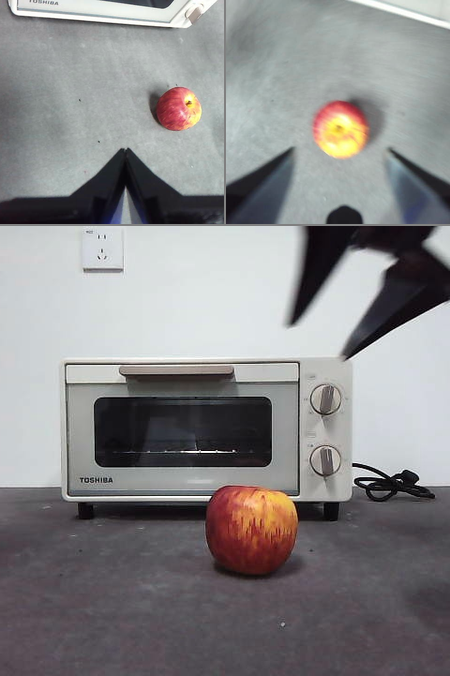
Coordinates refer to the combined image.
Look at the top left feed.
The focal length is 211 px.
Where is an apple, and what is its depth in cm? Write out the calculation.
Position in the image: (179, 108)
Edge pixels: (159, 122), (196, 97)
Apparent size = √((196 - 159)² + (122 - 97)²) = 45 px
True size ≈ 7.6 cm
Distance from the camera = focal length · true size / apparent size = 211 · 7.6 / 45 = 35.6 cm
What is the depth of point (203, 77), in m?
0.494
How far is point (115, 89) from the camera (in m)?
0.373
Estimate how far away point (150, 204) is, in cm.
6.2
